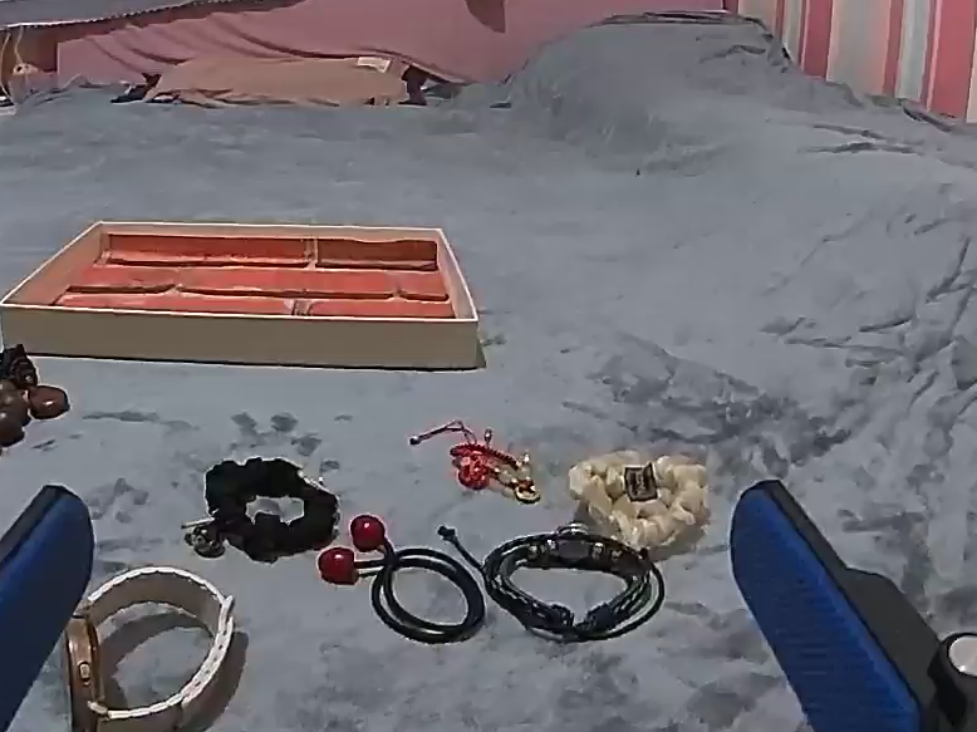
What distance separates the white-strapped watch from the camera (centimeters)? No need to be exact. 21
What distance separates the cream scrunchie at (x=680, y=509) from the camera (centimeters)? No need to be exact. 33
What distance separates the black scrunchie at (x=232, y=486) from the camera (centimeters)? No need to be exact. 36
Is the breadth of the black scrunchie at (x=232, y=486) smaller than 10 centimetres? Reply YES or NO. YES
